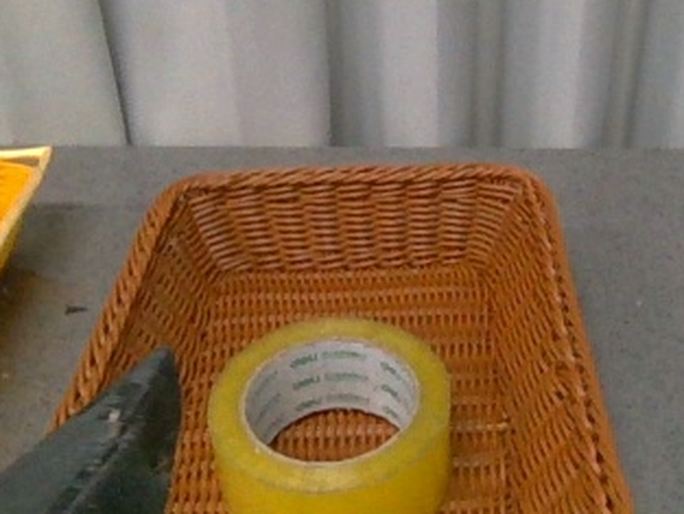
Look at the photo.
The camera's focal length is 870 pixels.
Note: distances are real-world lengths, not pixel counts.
> Tell me how far it is between the point at [350, 7] and the point at [604, 335]. Tell me briefly.
About 32.8 centimeters.
> Tell me how far it is between the point at [204, 434] and the point at [289, 289]. Tell me briefly.
About 11.9 centimeters.
> Tell me how far it is between the point at [652, 414] and the point at [42, 326]. Tell me briefly.
About 36.6 centimeters.
> What's the camera-distance offset of the point at [350, 7] beyond the point at [149, 318]? Tell me briefly.
Roughly 19.1 centimeters farther from the camera.
> Is the point at [652, 414] at less than 110 centimeters from the camera? Return a boolean.
True
> Which is closer to where the photo was taken from, the point at [204, 434] or the point at [289, 289]? Tell me briefly.
That would be the point at [204, 434].
> What depth would a depth sensor at the camera report for the point at [604, 335]? Tell me briefly.
About 52.0 centimeters.
> What's the distance from my viewpoint to the point at [42, 326]? Tell me briefly.
Close to 56.1 centimeters.
